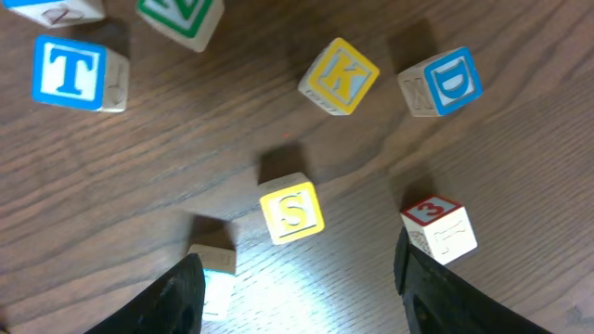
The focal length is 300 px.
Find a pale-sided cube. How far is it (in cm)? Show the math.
Location: (81, 72)
Endpoints: (75, 107), (85, 43)
Apparent size = √((85 - 75)² + (107 - 43)²) = 65 px
True size ≈ 3.0 cm
Distance from the camera = focal length · true size / apparent size = 300 · 3.0 / 65 = 13.8 cm
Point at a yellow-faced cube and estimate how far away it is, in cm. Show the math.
Location: (341, 75)
Endpoints: (316, 61), (363, 96)
Apparent size = √((363 - 316)² + (96 - 61)²) = 59 px
True size ≈ 3.2 cm
Distance from the camera = focal length · true size / apparent size = 300 · 3.2 / 59 = 16.3 cm
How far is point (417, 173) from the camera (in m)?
0.207
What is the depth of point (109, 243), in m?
0.182
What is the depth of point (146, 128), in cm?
17.5
